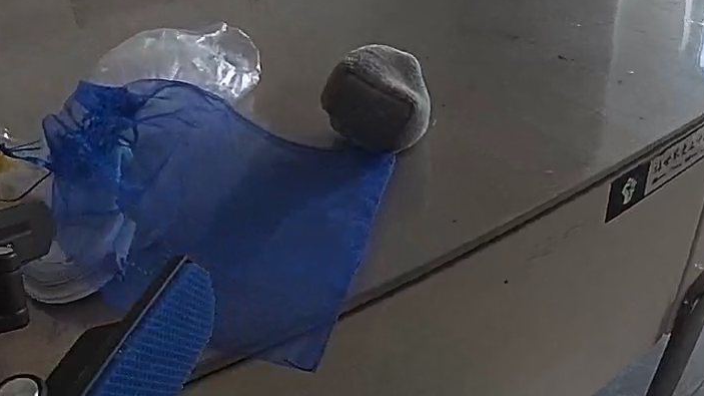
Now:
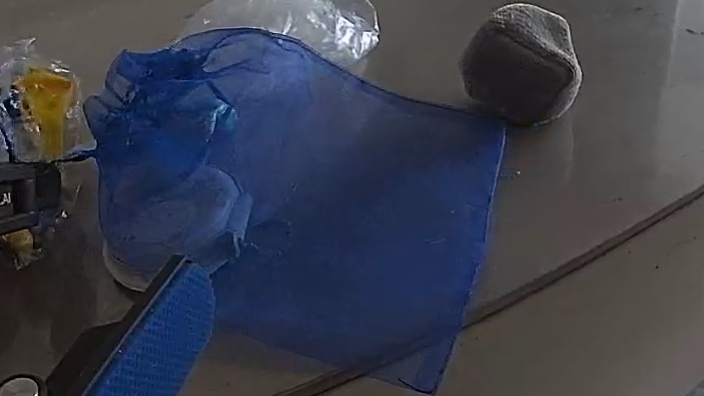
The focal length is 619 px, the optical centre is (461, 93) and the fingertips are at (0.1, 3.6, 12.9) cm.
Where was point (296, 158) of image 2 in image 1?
[178, 188]
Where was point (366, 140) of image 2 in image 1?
[235, 172]
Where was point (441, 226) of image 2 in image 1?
[321, 236]
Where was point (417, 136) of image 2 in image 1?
[286, 164]
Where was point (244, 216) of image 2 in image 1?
[128, 239]
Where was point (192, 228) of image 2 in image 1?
[83, 250]
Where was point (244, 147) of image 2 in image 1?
[128, 181]
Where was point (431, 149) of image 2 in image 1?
[301, 174]
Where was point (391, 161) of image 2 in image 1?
[255, 190]
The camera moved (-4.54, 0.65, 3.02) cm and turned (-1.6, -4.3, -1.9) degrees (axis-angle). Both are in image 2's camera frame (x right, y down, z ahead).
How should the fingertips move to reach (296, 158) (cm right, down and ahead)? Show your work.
Match in image 1: (178, 188)
Lens distortion: too large to triangulate
Depth: about 22.9 cm
Right of the camera: about -6.3 cm
Down from the camera: about 2.5 cm
From the fingertips = (right, down, depth) - fingertips = (-6.3, 2.5, 22.9) - (0.1, 3.6, 12.9) = (-6.4, -1.1, 10.0) cm
If I closed now, would that point be between the fingertips? no
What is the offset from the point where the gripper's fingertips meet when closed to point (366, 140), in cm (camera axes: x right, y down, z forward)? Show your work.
Match in image 1: (235, 172)
Lens distortion: too large to triangulate
Depth: about 25.1 cm
Right of the camera = (x - centre x) * depth / focal length = (366 - 461) * 25.1 / 619 = -3.9 cm
Down from the camera = (y - centre y) * depth / focal length = (140 - 93) * 25.1 / 619 = 1.9 cm
From the fingertips = (right, down, depth) - fingertips = (-3.9, 1.9, 25.1) - (0.1, 3.6, 12.9) = (-4.0, -1.7, 12.2) cm
If I closed now, would that point be between the fingertips? no
